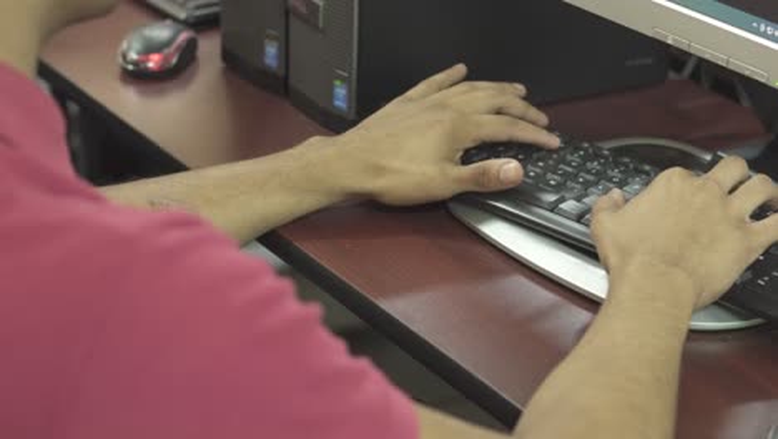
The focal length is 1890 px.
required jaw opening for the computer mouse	0.2 feet
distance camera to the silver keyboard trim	5.5 feet
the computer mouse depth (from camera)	6.9 feet
